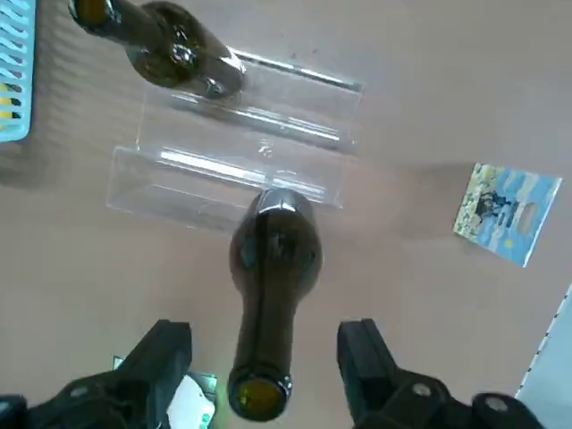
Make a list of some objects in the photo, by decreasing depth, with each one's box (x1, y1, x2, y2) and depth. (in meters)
white and green object: [113, 357, 215, 429], 0.652 m
light blue notebook: [453, 164, 561, 266], 0.487 m
dark glass bottle: [69, 0, 244, 98], 0.269 m

